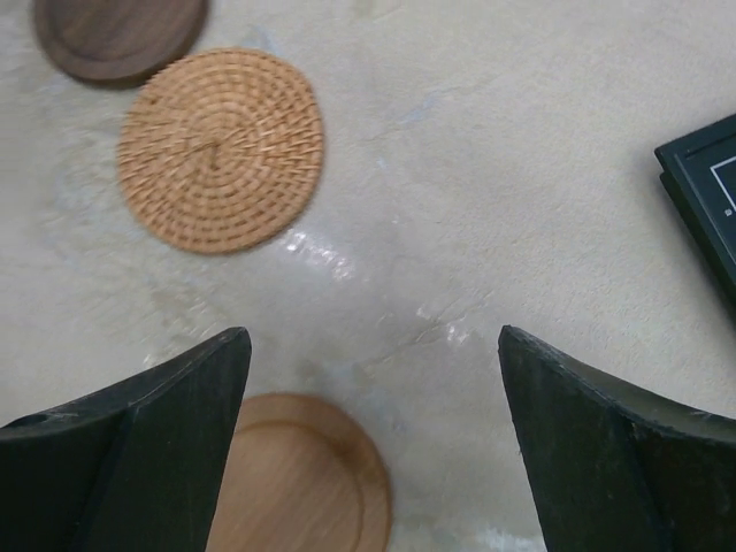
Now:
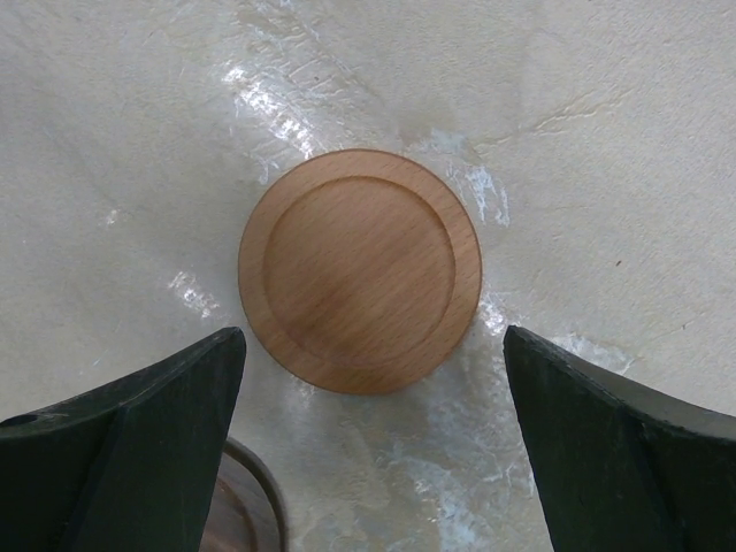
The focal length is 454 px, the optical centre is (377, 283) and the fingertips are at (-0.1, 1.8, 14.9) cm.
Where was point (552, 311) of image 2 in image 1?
[467, 510]
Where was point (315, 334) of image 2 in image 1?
out of view
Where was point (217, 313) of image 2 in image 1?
out of view
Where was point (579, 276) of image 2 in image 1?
[485, 471]
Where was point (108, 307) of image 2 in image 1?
out of view
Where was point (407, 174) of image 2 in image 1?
[305, 410]
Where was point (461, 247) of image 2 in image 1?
[364, 471]
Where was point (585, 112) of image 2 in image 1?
[457, 317]
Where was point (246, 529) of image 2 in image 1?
out of view
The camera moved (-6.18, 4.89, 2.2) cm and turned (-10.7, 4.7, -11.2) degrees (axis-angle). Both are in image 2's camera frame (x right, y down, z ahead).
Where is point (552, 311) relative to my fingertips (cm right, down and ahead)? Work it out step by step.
Match in image 1: (467, 510)
Lens distortion: small
Without the rotation = (467, 510) rotated by (10.7, -4.7, 11.2) degrees = (390, 419)
Parallax in x = 390 - 552 = -162 px
Pixels from centre = 390 - 377 = 13 px
Depth = (focal length * move right - pixels from centre * move ahead) / parallax = (454 * (-6.18) - 13 * 2.2) / (-162) = (-2805.72 - 28.6) / (-162) = -2834.32 / (-162) = 17.5 cm
Right of the camera = (x - centre x) * depth / focal length = (552 - 377) * 17.5 / 454 = 6.7 cm
Down from the camera = (y - centre y) * depth / focal length = (311 - 283) * 17.5 / 454 = 1.1 cm
Offset = (right, down, depth) - fingertips = (6.7, 1.1, 17.5) - (-0.1, 1.8, 14.9) = (6.8, -0.7, 2.6) cm
Is that point where the fingertips would close? no
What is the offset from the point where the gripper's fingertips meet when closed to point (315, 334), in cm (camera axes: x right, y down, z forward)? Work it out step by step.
Match in image 1: out of view, so can't triangulate
Depth: about 16.8 cm
Right of the camera = (x - centre x) * depth / focal length = (315 - 377) * 16.8 / 454 = -2.3 cm
Down from the camera = (y - centre y) * depth / focal length = (334 - 283) * 16.8 / 454 = 1.9 cm
Offset = (right, down, depth) - fingertips = (-2.3, 1.9, 16.8) - (-0.1, 1.8, 14.9) = (-2.2, 0.1, 1.9) cm
Is that point where the fingertips would close? maybe
